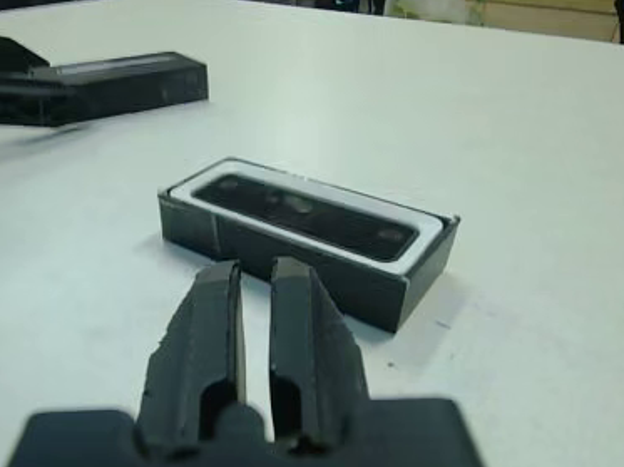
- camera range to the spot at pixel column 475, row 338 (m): 0.17
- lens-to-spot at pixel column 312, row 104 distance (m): 0.38
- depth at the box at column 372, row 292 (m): 0.16
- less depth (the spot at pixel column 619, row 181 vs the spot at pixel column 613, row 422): spot at pixel column 613, row 422
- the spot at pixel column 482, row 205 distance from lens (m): 0.25
